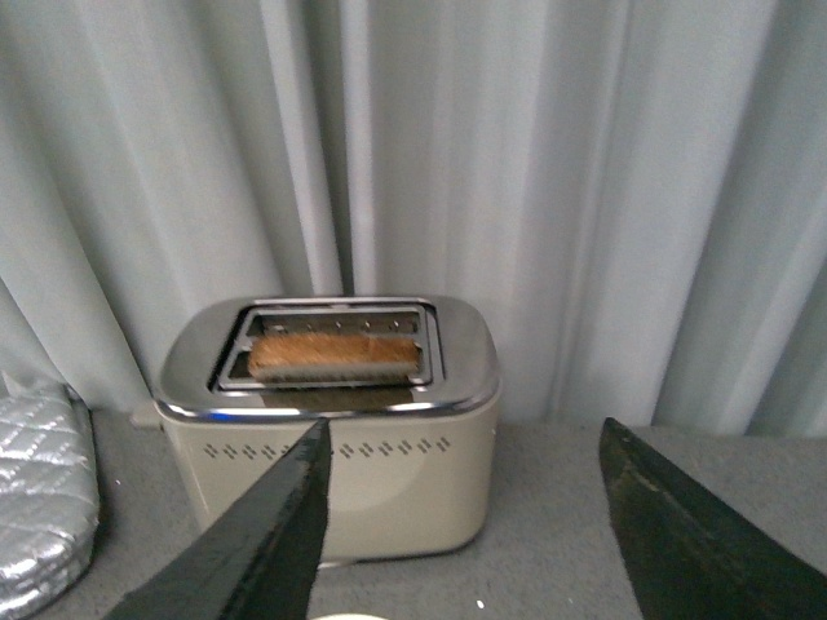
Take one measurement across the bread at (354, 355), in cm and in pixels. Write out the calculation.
Real size ~ 10.2 cm
Edges: (249, 357), (417, 355)
Size in pixels = sqrt((417 - 249)**2 + (357 - 355)**2) = 168 px
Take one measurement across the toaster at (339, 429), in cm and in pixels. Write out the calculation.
Real size ~ 23.2 cm
Edges: (164, 429), (495, 429)
Size in pixels = 495 - 164 = 331 px
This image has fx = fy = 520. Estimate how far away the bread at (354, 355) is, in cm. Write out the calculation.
Distance from the camera = focal length * real size / size in pixels = 520 * 10.2 / 168 = 31.6 cm
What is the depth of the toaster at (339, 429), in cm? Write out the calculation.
Distance from the camera = focal length * real size / size in pixels = 520 * 23.2 / 331 = 36.4 cm
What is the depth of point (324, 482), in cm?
9.1
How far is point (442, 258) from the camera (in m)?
0.553
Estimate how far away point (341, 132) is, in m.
0.473
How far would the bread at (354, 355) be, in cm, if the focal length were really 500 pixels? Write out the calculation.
Distance from the camera = focal length * real size / size in pixels = 500 * 10.2 / 168 = 30.4 cm
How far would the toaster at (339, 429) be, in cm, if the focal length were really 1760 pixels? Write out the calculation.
Distance from the camera = focal length * real size / size in pixels = 1760 * 23.2 / 331 = 123.4 cm
